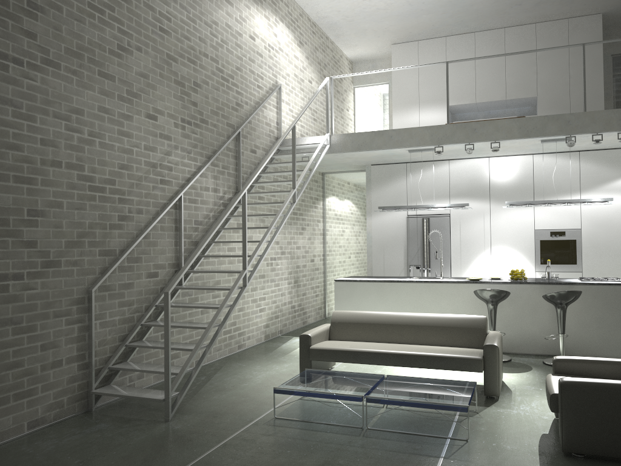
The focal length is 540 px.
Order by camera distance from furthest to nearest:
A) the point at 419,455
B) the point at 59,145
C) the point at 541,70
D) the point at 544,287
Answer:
the point at 541,70
the point at 544,287
the point at 59,145
the point at 419,455

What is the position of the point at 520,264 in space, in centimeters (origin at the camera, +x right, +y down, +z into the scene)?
(354, 54, 906)

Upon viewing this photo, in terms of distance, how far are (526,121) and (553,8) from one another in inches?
163

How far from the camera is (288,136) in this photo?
948cm

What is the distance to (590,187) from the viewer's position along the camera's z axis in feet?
28.5

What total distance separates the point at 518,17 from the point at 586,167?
3829 mm

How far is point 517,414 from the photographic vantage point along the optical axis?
4758 millimetres

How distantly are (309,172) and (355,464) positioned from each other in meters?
4.99

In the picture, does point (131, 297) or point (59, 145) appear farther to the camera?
point (131, 297)

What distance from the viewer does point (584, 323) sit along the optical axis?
7.00m

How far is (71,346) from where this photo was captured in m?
4.85

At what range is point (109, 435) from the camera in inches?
171

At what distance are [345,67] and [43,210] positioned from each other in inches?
373

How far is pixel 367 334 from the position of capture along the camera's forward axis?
6.27 metres

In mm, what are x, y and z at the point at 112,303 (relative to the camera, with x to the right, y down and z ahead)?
(-1966, 696, 5341)

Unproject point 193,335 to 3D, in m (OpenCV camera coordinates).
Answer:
(-1.44, 1.26, 6.65)

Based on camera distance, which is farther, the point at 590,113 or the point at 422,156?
the point at 422,156

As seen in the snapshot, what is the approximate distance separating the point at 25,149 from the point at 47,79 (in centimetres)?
68

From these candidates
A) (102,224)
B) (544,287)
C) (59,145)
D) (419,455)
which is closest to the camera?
(419,455)

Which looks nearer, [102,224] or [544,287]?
[102,224]

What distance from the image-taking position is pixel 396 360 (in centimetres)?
548

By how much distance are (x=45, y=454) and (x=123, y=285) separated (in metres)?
1.89

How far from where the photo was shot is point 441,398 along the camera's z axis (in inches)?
171
